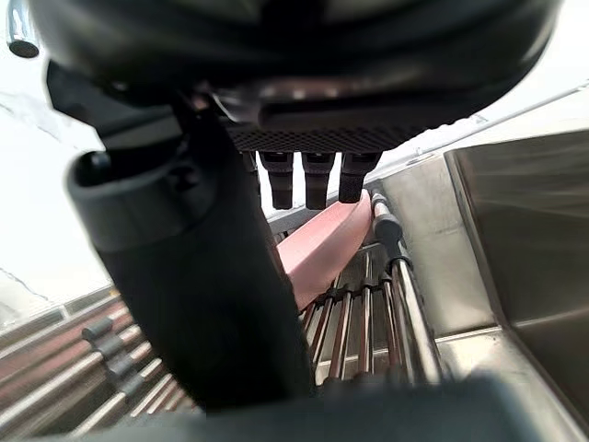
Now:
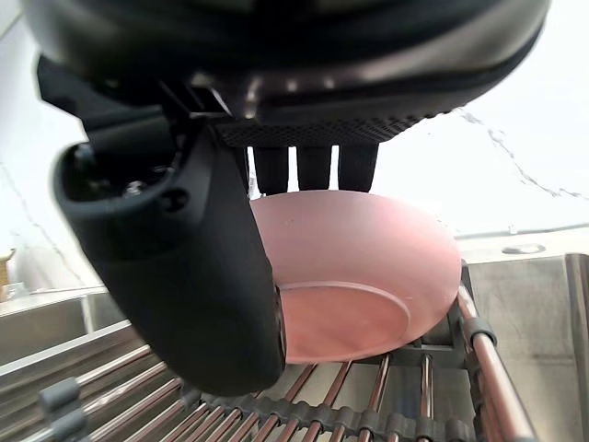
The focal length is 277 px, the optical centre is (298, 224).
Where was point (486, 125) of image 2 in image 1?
hidden
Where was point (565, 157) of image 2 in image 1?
hidden
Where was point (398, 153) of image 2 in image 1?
hidden
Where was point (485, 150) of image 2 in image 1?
hidden
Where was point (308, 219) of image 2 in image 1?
hidden
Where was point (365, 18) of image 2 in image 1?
on the gripper
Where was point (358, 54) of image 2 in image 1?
on the gripper
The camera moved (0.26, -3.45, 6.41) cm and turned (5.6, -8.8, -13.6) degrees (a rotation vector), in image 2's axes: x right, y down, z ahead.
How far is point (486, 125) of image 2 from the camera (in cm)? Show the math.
Match in image 1: hidden, so can't triangulate
Estimated depth ≈ 33.7 cm
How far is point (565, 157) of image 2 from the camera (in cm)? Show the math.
Match in image 1: hidden, so can't triangulate
Estimated depth ≈ 30.6 cm
